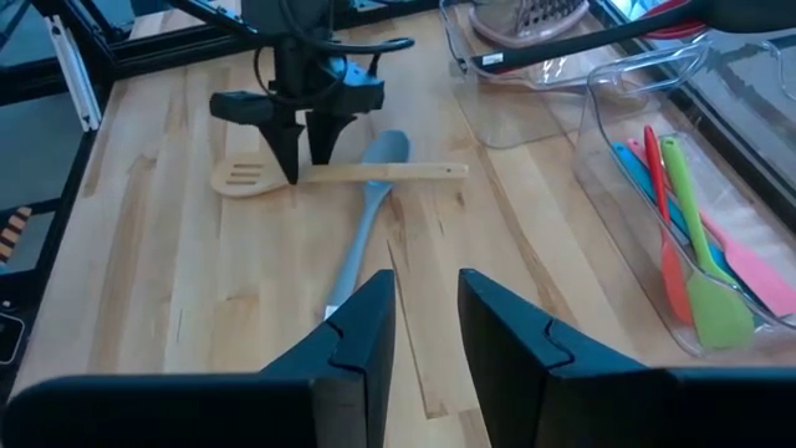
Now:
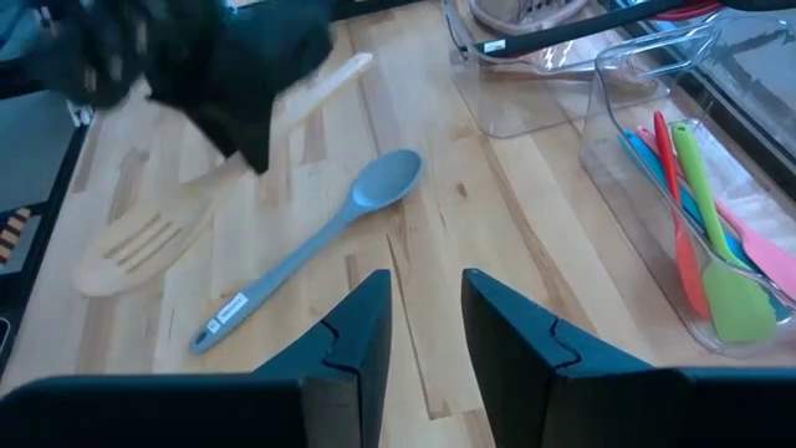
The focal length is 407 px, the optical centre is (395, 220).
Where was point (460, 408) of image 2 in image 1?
[456, 408]
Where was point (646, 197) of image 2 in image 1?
[635, 208]
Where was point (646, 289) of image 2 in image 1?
[633, 296]
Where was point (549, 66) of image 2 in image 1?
[544, 79]
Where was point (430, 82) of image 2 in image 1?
[431, 93]
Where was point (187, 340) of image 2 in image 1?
[195, 341]
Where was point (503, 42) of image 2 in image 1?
[500, 56]
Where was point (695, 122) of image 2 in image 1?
[684, 136]
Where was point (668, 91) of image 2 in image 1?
[659, 105]
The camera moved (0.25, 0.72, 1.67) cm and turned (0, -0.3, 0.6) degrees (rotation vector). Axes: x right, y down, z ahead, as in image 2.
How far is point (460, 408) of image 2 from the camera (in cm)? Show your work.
Same point in image 1: (456, 408)
Lens distortion: small
With the camera's turn undone = (456, 408) rotated by (0, 0.3, -0.6) degrees = (460, 407)
Parallax in y = 407 - 408 = -1 px, too small to triangulate
Depth: about 29.8 cm
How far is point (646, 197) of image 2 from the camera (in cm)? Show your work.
Same point in image 1: (635, 208)
Lens distortion: small
With the camera's turn undone = (635, 208) rotated by (0, 0.3, -0.6) degrees = (638, 205)
Parallax in x = 638 - 646 = -8 px, too small to triangulate
Depth: about 37.8 cm
